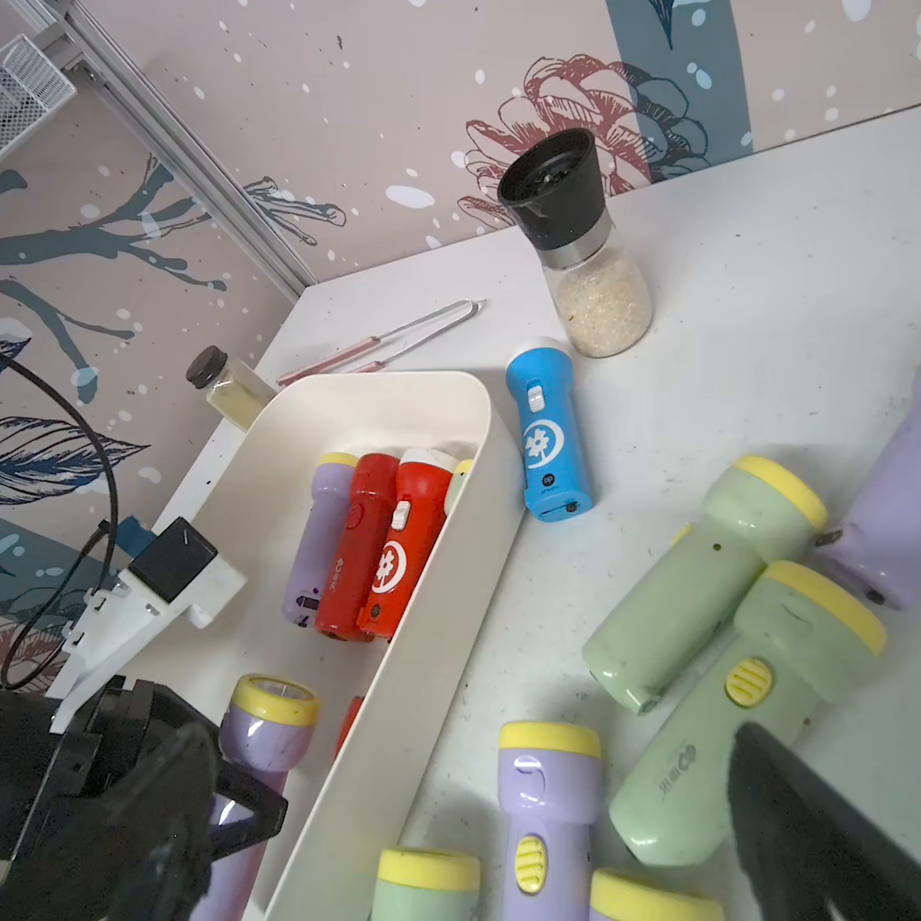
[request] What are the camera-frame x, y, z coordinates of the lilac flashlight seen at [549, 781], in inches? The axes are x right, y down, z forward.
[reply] (1.2, 4.8, 8.2)
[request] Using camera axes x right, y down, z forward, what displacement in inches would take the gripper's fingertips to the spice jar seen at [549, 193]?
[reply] (1.7, -7.3, 7.6)
